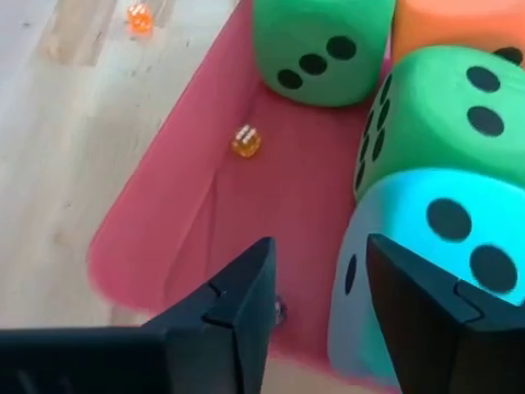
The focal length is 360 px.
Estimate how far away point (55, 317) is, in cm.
17.0
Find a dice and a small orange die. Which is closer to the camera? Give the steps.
Dice: at (322, 37), depth ~ 19.4 cm
Small orange die: at (137, 18), depth ~ 26.5 cm
Comparison: 19.4 < 26.5
Answer: dice
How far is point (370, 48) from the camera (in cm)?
19.6
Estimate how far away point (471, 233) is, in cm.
12.6
